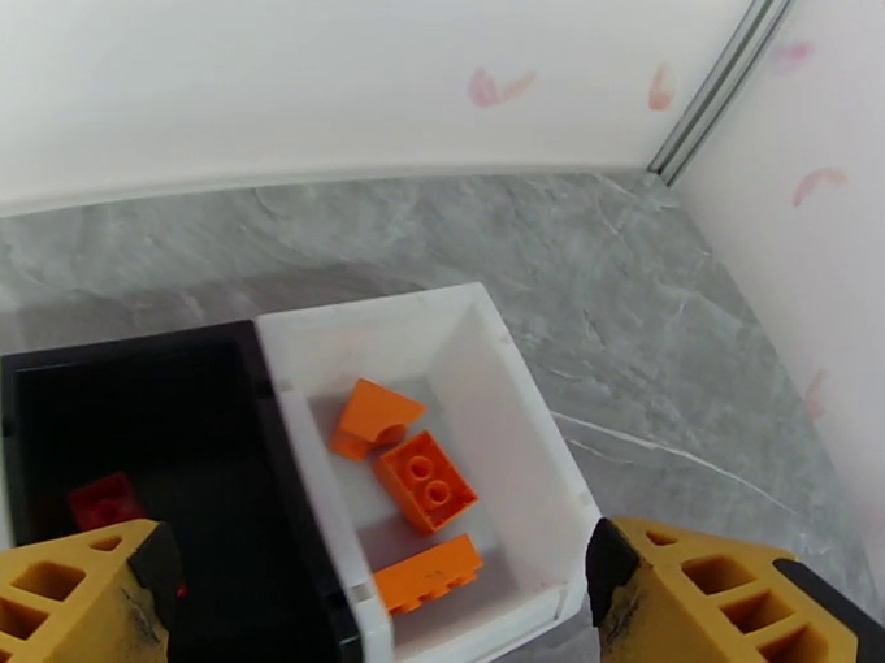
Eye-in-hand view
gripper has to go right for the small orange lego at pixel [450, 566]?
Yes
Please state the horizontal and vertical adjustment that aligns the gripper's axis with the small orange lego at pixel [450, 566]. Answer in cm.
2.9 cm right and 14.0 cm down
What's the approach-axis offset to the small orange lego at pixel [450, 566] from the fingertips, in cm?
Around 8.7 cm
